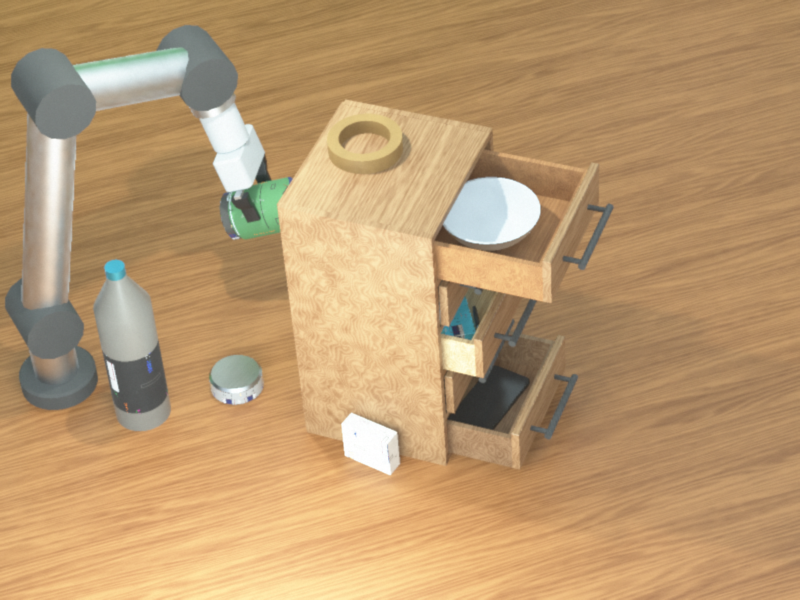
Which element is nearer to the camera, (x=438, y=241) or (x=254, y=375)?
(x=438, y=241)

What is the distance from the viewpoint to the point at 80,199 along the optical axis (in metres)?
3.855

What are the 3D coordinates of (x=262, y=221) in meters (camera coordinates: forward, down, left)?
(3.460, -0.125, 0.218)

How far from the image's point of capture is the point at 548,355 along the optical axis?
11.075ft

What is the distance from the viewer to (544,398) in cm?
336.1

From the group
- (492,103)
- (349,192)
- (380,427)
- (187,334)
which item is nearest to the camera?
(349,192)

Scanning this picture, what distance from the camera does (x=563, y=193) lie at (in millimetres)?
3191

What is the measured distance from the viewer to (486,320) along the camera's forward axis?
3.179 metres

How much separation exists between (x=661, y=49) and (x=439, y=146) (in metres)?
1.030

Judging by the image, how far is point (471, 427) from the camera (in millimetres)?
3293

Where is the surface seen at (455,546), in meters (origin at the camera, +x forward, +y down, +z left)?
(3.222, 0.364, -0.082)

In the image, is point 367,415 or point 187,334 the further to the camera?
point 187,334

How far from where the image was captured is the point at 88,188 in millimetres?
3876

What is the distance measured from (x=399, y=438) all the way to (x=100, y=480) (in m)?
0.466

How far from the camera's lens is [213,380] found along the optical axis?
3.455 meters

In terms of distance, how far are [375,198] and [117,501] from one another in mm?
644

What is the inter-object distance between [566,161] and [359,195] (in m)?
0.835

